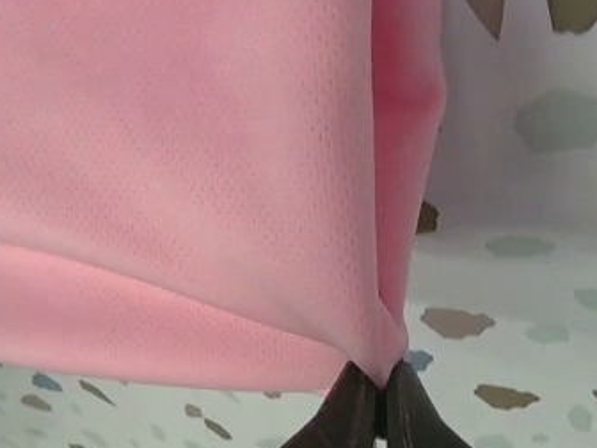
point 500,395 or point 219,182 nearer to camera
a) point 219,182 b) point 500,395
Answer: a
What's the depth to point 48,388?
a) 0.330 meters b) 0.103 meters c) 0.057 meters d) 0.184 meters
Answer: a
Give the 3D distance separating point 48,388 and point 491,112.
a) 0.259 meters b) 0.563 meters
Answer: a
Distance from camera to point 112,411: does it exceed 0.2 meters?
a) Yes b) No
Answer: a
What's the range from the camera to point 553,246?
a) 0.160 meters b) 0.084 meters
Answer: a
Distance of point 358,370 from the lens?
a) 0.279 meters b) 0.131 meters
Answer: b
Need depth of point 491,112 from the camera.
a) 0.030 meters b) 0.147 meters c) 0.051 meters d) 0.087 meters
Answer: b
